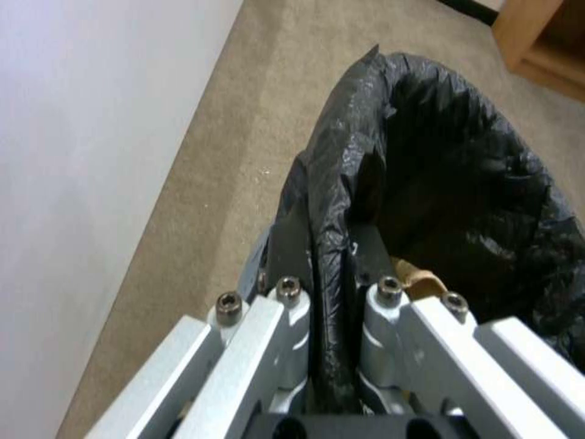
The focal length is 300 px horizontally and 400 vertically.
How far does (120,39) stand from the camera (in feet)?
1.229

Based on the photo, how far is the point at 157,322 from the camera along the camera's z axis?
0.505m

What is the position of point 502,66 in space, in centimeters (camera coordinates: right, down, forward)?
(89.9, -49.4, 127.0)

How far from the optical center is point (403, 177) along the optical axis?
7.49 inches

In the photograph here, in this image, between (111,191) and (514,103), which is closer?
(111,191)

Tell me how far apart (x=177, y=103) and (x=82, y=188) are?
0.932 feet

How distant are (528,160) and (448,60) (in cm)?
118.6

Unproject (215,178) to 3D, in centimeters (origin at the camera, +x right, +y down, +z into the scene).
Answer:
(-17.1, -7.0, 66.2)

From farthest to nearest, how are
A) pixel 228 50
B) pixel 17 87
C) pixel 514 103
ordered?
pixel 514 103 → pixel 228 50 → pixel 17 87

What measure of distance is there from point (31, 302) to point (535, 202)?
45.2cm

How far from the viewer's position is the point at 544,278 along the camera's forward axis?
0.676 feet

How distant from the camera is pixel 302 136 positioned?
788 millimetres

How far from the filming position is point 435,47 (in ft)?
3.939

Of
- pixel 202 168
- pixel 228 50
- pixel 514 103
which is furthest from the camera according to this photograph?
pixel 514 103

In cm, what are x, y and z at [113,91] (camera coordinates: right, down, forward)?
(-23.0, -12.4, 38.0)

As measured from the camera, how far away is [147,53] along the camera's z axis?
1.459 ft

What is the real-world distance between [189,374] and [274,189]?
622mm

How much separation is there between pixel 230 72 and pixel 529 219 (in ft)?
2.546

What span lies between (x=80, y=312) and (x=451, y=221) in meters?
0.451

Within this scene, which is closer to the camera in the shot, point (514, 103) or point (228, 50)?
point (228, 50)

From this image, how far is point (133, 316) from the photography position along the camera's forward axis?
499mm

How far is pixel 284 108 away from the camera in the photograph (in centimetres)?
82.0

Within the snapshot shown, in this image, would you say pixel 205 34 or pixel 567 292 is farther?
pixel 205 34
